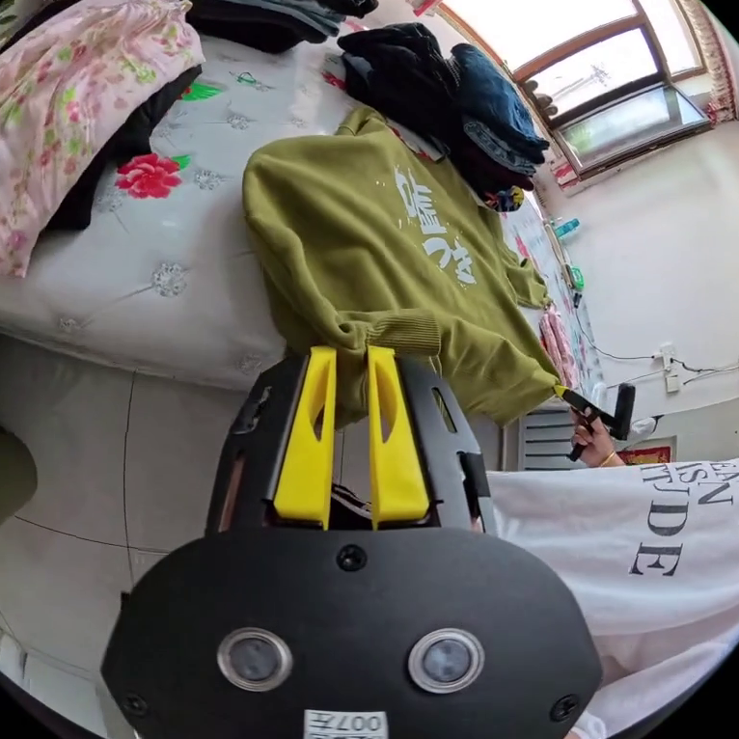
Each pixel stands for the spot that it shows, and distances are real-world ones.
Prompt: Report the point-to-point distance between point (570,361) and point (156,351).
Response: Somewhere around 138.0 cm.

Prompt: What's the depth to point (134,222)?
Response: 20.2 cm, roughly.

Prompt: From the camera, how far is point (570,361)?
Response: 102.5 cm from the camera.

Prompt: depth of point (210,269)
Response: It's 25.9 cm away.

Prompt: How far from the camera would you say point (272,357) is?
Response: Somewhere near 30.6 cm.

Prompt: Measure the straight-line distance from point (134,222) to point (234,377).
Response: The distance is about 22.6 cm.

